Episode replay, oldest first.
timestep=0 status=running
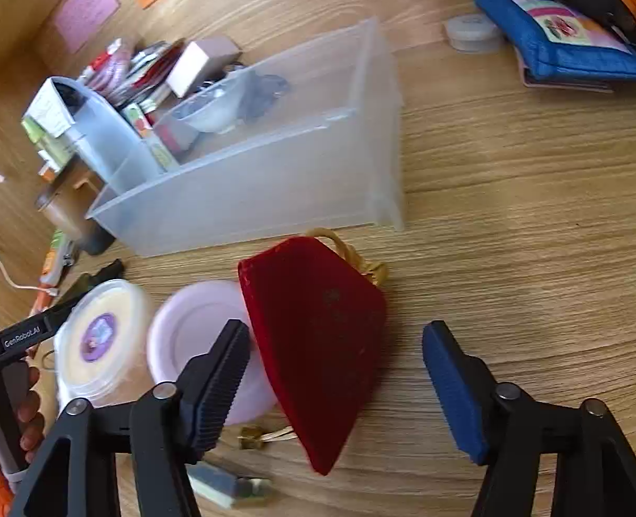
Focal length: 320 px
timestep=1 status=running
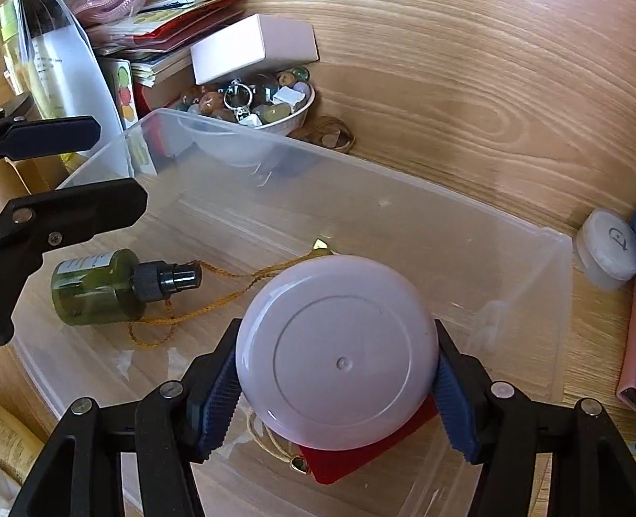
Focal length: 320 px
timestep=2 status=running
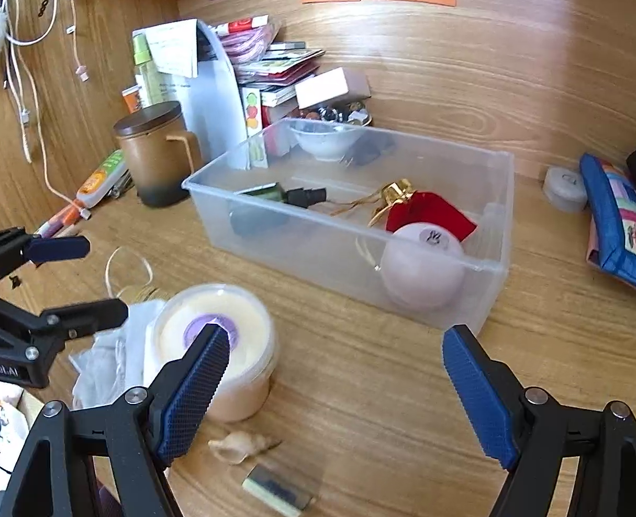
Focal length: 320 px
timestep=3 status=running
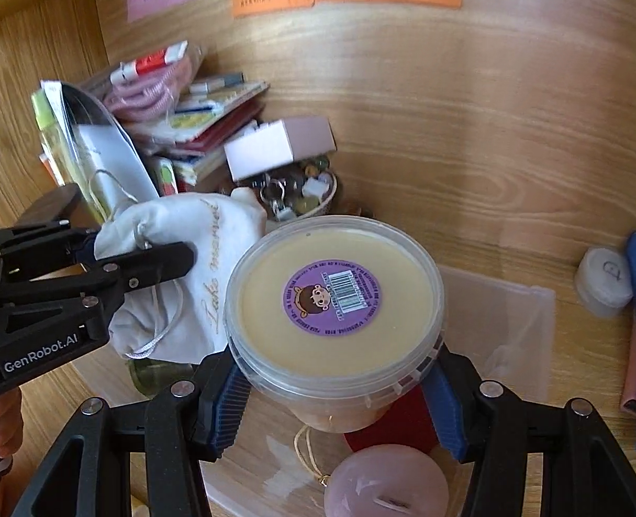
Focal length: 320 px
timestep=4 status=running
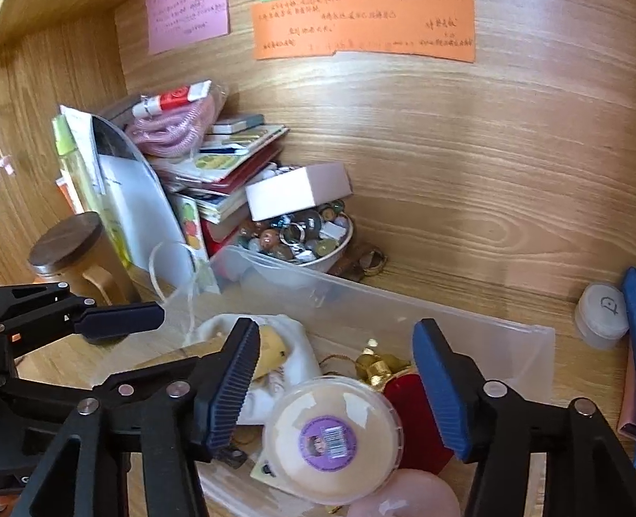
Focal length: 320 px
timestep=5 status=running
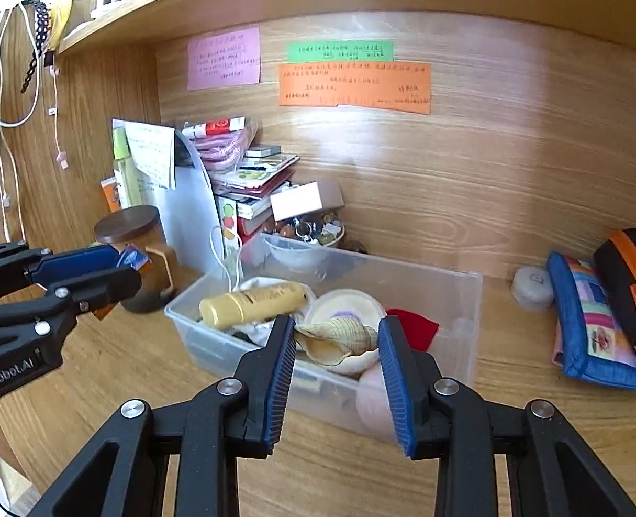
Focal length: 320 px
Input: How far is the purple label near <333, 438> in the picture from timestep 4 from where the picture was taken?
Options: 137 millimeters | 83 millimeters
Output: 137 millimeters
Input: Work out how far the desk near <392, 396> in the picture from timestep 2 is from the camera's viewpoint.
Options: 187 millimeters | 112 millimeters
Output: 187 millimeters
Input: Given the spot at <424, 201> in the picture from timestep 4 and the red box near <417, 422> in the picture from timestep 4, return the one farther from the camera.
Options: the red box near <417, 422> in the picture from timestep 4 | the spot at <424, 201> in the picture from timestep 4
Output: the spot at <424, 201> in the picture from timestep 4
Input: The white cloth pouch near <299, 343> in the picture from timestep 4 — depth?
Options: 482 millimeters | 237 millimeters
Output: 237 millimeters
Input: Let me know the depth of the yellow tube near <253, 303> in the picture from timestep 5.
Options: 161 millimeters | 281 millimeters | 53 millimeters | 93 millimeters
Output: 281 millimeters
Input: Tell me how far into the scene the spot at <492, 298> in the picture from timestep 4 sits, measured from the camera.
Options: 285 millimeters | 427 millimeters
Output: 285 millimeters
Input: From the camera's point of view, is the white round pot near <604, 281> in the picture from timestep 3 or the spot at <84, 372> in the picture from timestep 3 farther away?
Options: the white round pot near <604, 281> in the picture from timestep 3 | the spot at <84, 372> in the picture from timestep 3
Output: the spot at <84, 372> in the picture from timestep 3
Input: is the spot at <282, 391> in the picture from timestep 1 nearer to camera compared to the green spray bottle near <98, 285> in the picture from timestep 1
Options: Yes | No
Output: Yes
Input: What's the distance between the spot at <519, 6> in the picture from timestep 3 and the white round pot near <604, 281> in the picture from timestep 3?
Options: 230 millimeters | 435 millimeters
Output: 230 millimeters
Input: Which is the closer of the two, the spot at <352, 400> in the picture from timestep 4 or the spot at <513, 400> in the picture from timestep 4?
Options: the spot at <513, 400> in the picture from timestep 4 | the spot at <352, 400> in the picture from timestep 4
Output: the spot at <513, 400> in the picture from timestep 4
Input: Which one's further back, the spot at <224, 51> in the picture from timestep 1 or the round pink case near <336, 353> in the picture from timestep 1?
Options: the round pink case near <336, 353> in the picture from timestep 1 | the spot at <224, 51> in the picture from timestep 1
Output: the spot at <224, 51> in the picture from timestep 1
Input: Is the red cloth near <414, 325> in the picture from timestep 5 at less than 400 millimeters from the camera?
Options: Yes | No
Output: Yes
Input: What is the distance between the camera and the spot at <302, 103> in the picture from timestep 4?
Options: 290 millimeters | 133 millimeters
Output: 290 millimeters
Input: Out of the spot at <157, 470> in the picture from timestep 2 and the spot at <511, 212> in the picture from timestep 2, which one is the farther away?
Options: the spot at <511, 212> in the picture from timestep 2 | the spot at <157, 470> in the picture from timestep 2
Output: the spot at <511, 212> in the picture from timestep 2
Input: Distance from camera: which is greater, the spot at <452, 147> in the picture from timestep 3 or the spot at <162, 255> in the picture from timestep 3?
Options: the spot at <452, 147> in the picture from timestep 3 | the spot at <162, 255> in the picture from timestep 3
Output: the spot at <452, 147> in the picture from timestep 3
